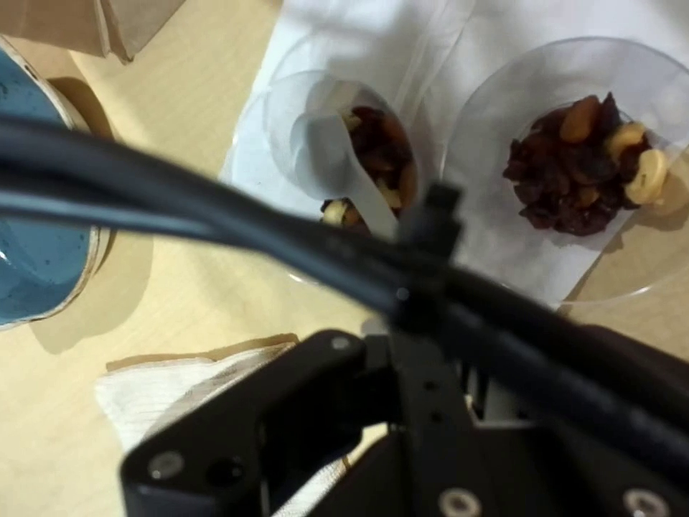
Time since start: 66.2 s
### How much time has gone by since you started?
66.2 seconds

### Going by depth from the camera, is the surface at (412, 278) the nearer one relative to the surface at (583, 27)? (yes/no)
yes

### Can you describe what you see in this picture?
Behind my black gripper and a blurry dark cable, a pale table holds two clear containers of dried fruit and nuts, a white spoon, a blue dish and some white cloth.

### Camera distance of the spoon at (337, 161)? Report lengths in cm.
23.2 cm

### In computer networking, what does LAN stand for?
Local area network

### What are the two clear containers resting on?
They are resting at least partly on a white sheet that lies on the pale tabletop.

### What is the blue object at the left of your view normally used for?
Holding food

